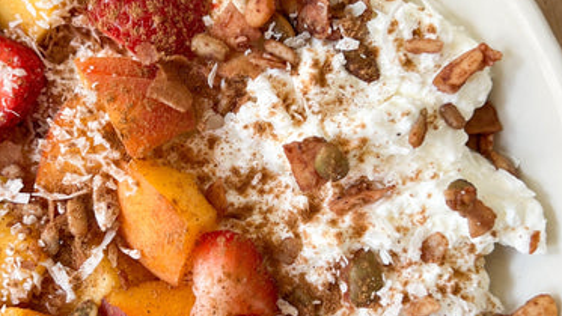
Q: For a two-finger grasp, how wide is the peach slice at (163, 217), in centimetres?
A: 2.0
